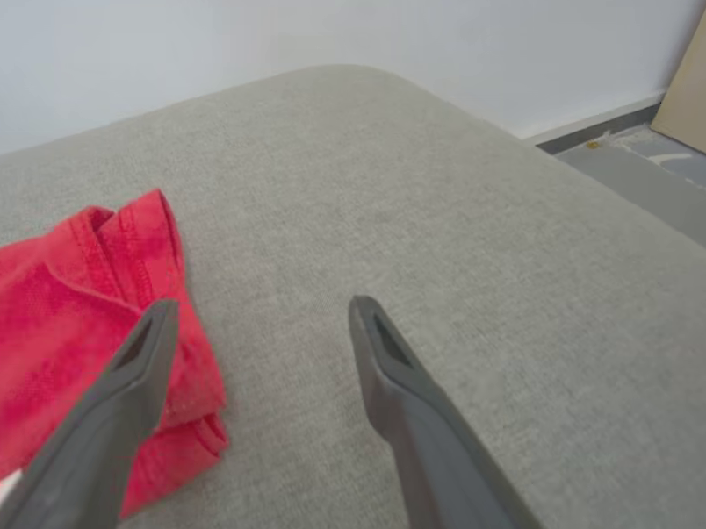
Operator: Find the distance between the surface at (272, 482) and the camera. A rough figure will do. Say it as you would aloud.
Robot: Twelve centimetres
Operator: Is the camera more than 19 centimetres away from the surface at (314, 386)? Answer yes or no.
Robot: No
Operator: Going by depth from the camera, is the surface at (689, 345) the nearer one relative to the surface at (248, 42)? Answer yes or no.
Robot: Yes
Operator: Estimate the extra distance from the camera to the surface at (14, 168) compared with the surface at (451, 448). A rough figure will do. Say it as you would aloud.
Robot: Seventeen centimetres
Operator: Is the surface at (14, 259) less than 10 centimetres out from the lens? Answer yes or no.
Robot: No
